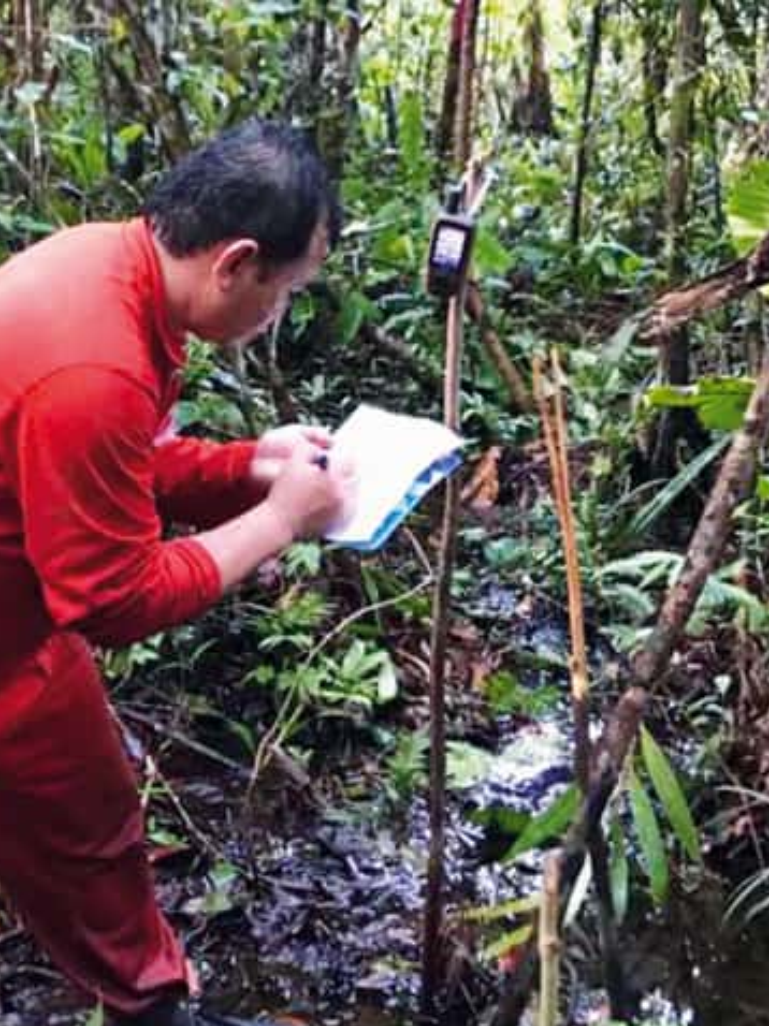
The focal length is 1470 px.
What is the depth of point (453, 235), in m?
2.289
